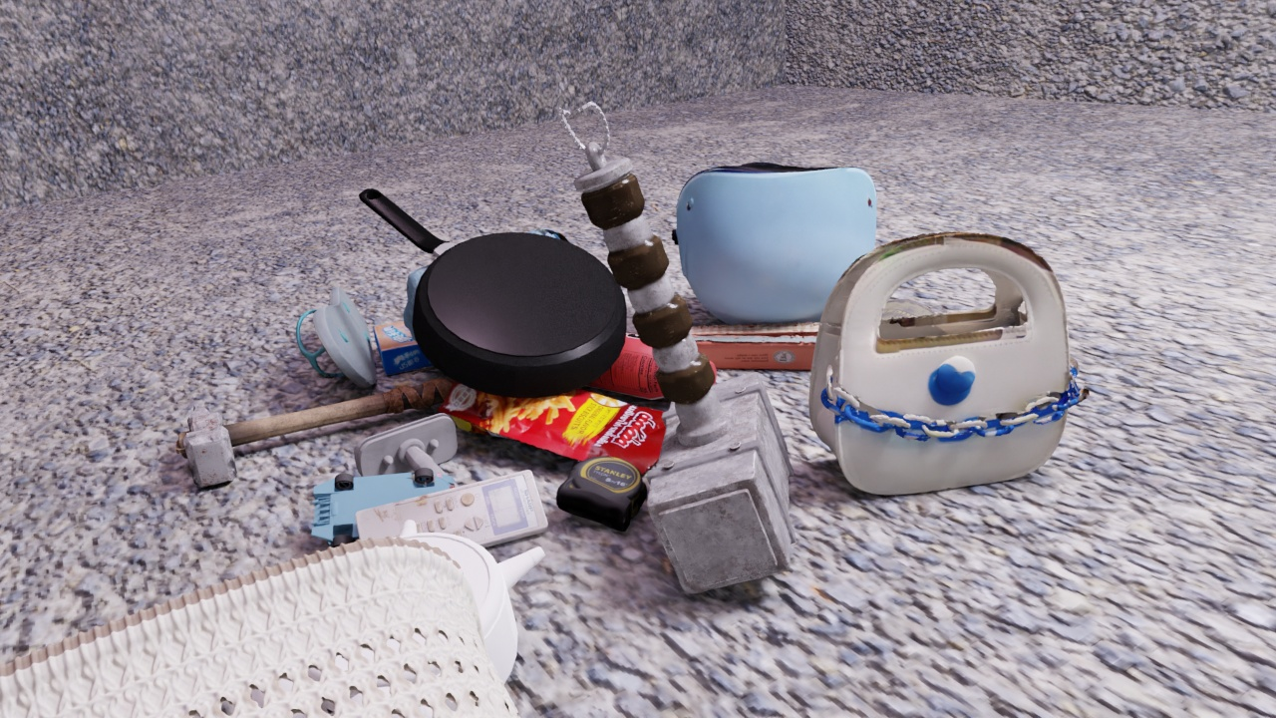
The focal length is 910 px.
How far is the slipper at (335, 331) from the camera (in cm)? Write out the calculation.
Opposite edges: (335, 287), (335, 377)
Actual size parallel to the image plane ≈ 10.1 cm
Apparent size = 377 − 287 = 90 px
Depth = focal length × actual size / apparent size = 910 × 10.1 / 90 = 102.1 cm
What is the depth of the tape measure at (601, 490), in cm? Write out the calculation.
Opposite edges: (564, 481), (641, 508)
Actual size parallel to the image plane ≈ 6.3 cm
Apparent size = √((641 − 564)² + (508 − 481)²) = 82 px
Depth = focal length × actual size / apparent size = 910 × 6.3 / 82 = 69.9 cm
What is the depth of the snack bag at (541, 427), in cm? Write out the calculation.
Opposite edges: (444, 400), (663, 443)
Actual size parallel to the image plane ≈ 20.4 cm
Apparent size = √((663 − 444)² + (443 − 400)²) = 223 px
Depth = focal length × actual size / apparent size = 910 × 20.4 / 223 = 83.2 cm
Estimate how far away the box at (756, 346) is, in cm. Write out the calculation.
Opposite edges: (697, 346), (816, 343)
Actual size parallel to the image plane ≈ 12.4 cm
Apparent size = √((816 − 697)² + (346 − 343)²) = 119 px
Depth = focal length × actual size / apparent size = 910 × 12.4 / 119 = 94.8 cm
